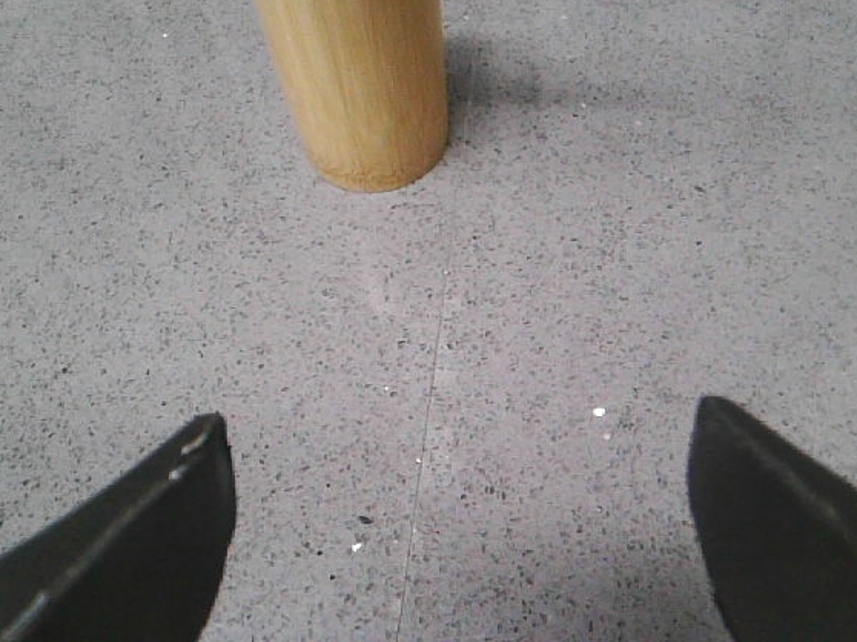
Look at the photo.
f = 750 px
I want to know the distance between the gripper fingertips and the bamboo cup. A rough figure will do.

22 centimetres

